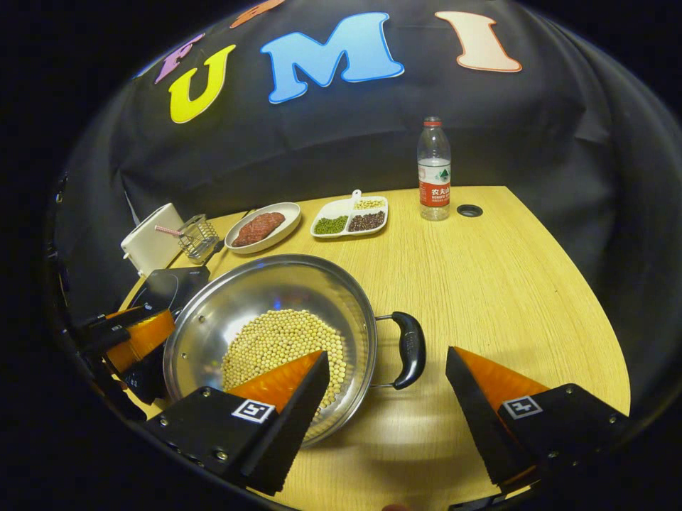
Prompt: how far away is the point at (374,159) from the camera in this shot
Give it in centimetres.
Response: approx. 52.3 cm

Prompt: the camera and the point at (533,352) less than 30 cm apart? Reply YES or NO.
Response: YES

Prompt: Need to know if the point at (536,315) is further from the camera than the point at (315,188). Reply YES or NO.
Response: NO

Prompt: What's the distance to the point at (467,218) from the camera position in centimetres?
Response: approx. 39.9 cm

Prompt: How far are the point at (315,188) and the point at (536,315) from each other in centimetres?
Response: approx. 60.9 cm

